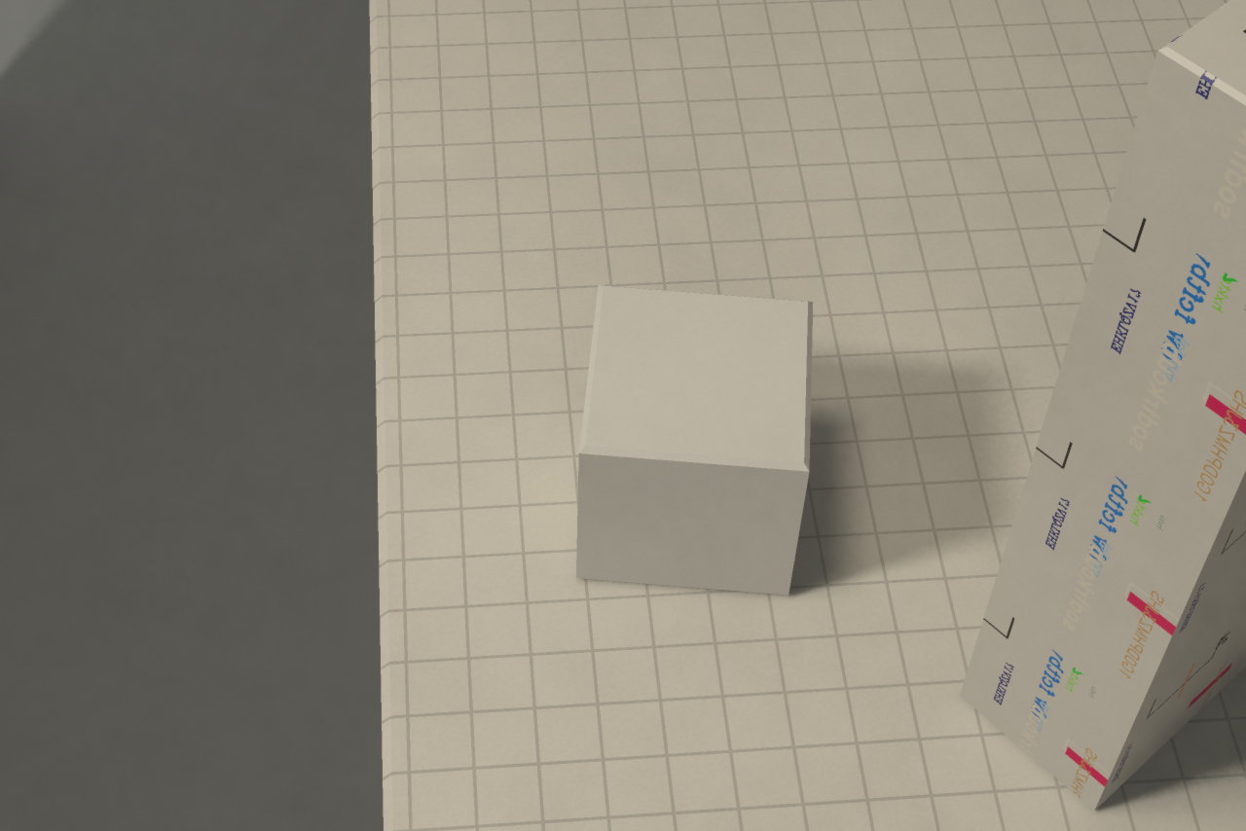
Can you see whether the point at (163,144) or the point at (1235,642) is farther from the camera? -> point at (163,144)
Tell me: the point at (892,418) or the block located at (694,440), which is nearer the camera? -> block located at (694,440)
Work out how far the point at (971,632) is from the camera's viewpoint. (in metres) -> 0.426
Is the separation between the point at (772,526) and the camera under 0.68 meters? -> Yes
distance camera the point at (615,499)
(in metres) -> 0.407
